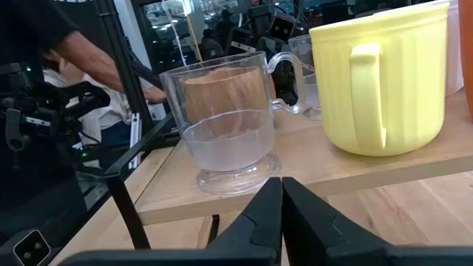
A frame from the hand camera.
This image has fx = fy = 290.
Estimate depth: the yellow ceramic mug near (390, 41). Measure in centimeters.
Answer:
The yellow ceramic mug near (390, 41) sits about 16.0 cm away.
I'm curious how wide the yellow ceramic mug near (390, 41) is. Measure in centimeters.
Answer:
Maybe 8.1 cm.
